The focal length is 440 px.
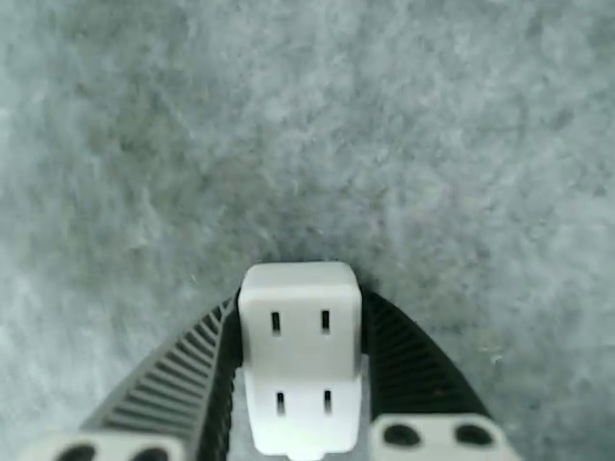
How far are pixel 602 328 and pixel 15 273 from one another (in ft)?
0.513

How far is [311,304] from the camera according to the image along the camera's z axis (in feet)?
0.326

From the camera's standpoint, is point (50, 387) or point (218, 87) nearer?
point (218, 87)

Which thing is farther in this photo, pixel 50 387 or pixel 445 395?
pixel 50 387

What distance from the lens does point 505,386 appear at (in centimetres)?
12.5

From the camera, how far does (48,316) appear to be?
12.1 centimetres

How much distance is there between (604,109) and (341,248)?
64 mm

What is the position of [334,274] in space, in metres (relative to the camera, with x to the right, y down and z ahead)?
(0.009, 0.011, 0.104)

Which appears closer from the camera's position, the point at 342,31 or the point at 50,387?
the point at 342,31

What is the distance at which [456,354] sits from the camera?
122mm

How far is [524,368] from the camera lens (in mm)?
123

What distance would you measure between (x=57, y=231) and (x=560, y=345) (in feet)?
0.446

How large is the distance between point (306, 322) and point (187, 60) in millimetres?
63

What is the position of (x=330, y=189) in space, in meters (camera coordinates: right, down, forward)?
(0.008, -0.009, 0.101)

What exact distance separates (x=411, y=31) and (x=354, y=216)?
0.041 m

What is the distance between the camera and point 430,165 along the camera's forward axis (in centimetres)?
9.9

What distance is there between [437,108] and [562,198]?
38 millimetres

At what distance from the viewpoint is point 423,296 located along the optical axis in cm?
11.4

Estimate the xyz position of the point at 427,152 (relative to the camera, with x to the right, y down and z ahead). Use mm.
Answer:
(29, -17, 98)

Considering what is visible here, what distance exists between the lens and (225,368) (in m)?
0.096

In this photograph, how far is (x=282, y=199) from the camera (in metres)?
0.104
